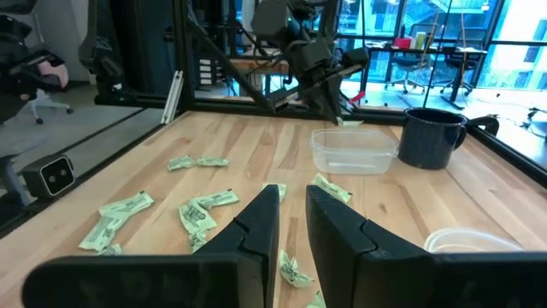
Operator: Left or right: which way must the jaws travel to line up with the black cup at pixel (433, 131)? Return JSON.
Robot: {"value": "right"}
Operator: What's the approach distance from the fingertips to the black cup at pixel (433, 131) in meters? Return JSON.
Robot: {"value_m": 0.350}
